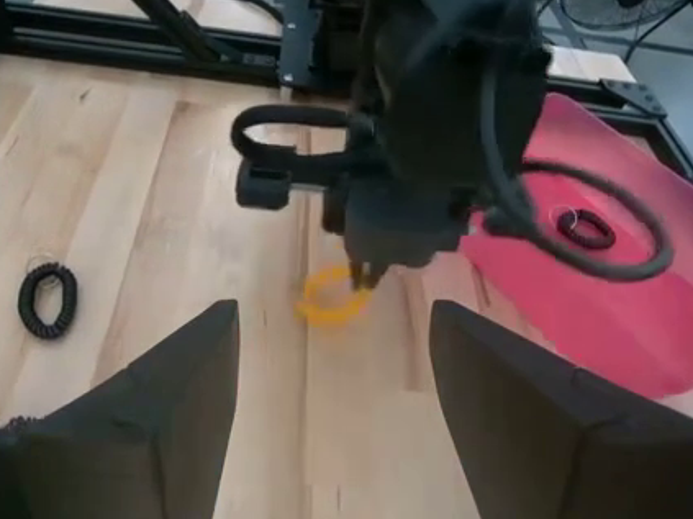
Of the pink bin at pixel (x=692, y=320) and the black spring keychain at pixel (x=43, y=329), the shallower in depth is the black spring keychain.
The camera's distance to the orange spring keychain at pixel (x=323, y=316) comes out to fifteen inches.
